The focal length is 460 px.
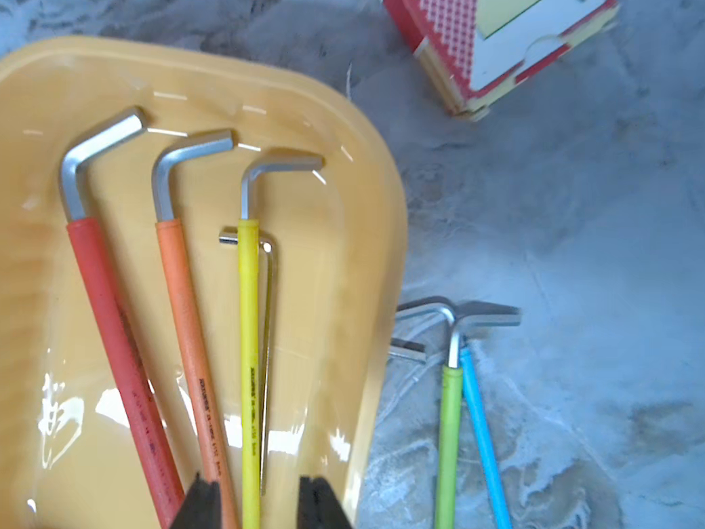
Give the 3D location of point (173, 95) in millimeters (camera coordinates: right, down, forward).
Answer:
(-71, -62, 168)

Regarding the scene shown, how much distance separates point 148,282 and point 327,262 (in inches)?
3.39

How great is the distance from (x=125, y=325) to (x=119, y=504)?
90 mm

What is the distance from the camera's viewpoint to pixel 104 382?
8.20 inches

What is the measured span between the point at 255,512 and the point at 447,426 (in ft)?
0.315

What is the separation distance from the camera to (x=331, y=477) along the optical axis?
0.560 ft

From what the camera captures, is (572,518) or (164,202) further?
(572,518)

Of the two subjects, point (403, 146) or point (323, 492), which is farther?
point (403, 146)

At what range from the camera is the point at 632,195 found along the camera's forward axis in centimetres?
22.6

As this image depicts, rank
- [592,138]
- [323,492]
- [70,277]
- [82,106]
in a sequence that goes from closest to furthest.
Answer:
[323,492], [82,106], [70,277], [592,138]

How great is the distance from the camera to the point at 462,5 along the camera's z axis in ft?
0.626

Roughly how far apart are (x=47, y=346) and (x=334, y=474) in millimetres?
149

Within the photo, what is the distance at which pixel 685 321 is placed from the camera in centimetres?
23.3

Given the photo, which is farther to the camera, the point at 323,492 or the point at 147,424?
the point at 147,424

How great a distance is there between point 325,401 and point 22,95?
0.173 meters

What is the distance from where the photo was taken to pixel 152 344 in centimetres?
20.9

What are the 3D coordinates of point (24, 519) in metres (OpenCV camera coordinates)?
(-0.164, 0.120, 0.206)

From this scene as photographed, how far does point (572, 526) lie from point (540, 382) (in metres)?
0.064

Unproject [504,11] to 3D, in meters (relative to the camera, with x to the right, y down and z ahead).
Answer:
(0.058, -0.094, 0.193)

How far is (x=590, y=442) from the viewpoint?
0.235 m

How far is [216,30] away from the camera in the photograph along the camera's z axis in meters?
0.200

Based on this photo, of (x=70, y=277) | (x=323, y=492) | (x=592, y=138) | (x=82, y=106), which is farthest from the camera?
(x=592, y=138)

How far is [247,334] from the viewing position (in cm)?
20.4
